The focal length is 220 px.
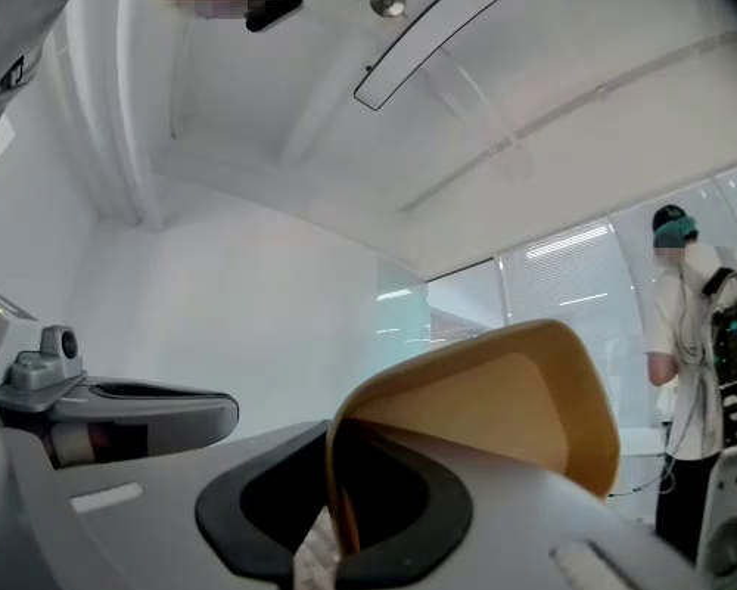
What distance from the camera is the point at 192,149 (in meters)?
1.13

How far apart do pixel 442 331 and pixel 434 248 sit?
2.885 ft

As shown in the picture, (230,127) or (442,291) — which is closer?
(230,127)

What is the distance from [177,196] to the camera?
105.0 centimetres

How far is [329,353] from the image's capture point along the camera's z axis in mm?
1541

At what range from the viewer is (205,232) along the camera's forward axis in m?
1.14

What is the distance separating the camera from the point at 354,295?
175.8 centimetres

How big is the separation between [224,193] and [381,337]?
5.244 feet

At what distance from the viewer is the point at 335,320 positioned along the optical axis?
63.49 inches

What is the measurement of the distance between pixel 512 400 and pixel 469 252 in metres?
2.08

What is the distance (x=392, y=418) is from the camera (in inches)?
4.68

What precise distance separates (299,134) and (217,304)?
5.278 feet

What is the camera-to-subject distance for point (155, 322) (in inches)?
35.23

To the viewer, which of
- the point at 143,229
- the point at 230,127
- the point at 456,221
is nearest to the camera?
the point at 143,229

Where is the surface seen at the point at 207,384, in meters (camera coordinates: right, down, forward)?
(-0.919, 0.501, 1.012)

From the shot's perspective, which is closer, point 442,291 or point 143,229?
point 143,229

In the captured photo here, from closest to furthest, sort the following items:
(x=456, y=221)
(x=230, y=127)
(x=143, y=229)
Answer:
(x=143, y=229) → (x=230, y=127) → (x=456, y=221)

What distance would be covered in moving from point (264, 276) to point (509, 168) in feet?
6.92

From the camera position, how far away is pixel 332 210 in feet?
5.78

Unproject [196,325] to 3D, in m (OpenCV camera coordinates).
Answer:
(-0.972, 0.156, 1.038)

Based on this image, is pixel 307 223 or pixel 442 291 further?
pixel 442 291

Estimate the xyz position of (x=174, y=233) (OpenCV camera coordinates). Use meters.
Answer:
(-1.129, -0.395, 1.022)

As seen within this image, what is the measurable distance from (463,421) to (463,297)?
2.19 metres
